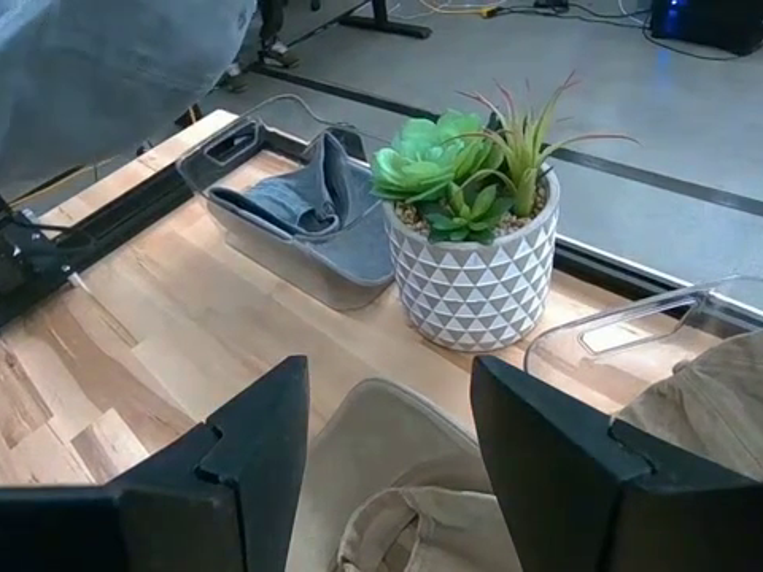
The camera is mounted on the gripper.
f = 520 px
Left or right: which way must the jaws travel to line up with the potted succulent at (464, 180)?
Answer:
right
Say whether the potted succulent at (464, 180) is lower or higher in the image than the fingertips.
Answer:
higher
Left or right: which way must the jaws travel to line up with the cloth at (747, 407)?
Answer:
right
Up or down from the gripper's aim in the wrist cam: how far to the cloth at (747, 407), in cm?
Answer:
down by 11.9 cm
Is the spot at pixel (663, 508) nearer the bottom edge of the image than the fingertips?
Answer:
yes
